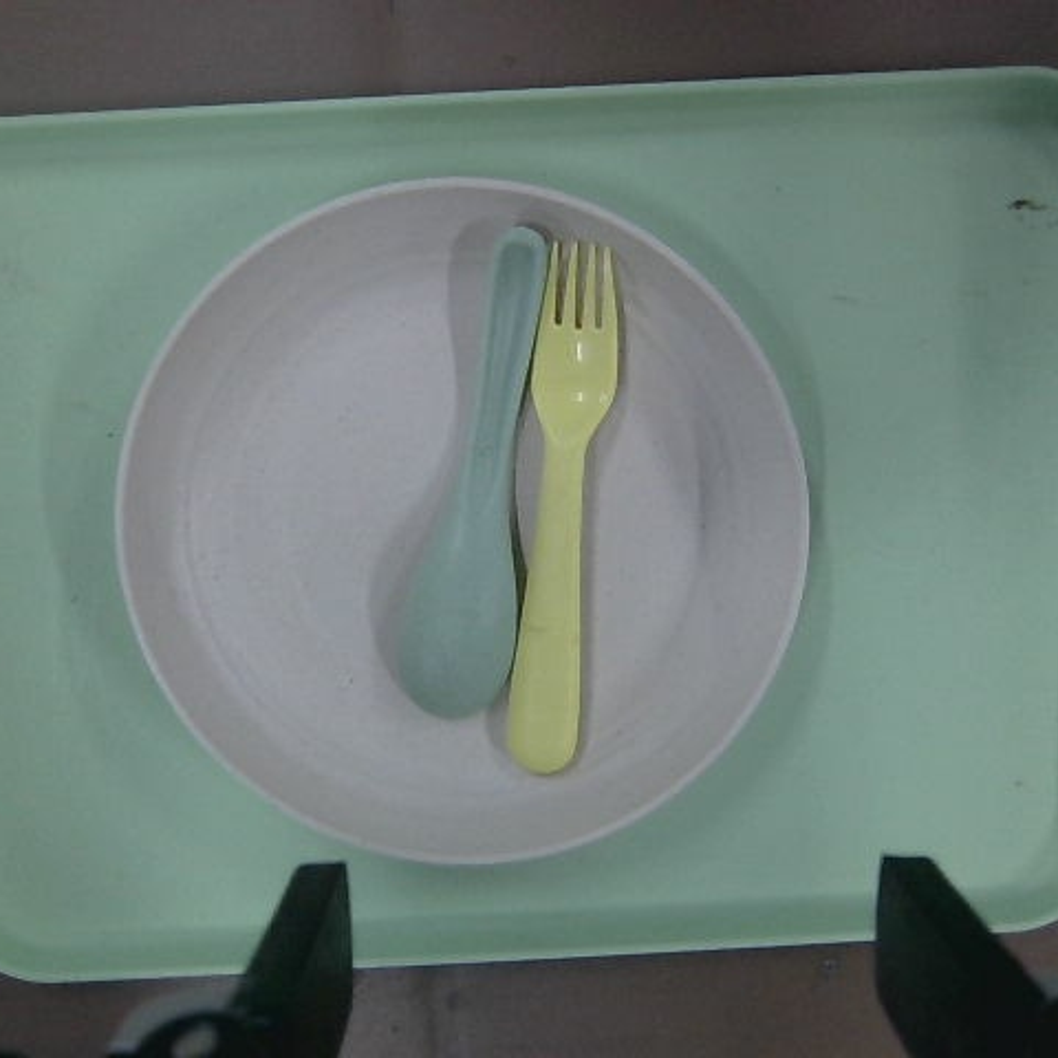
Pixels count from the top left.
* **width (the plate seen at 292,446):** 19.8 cm
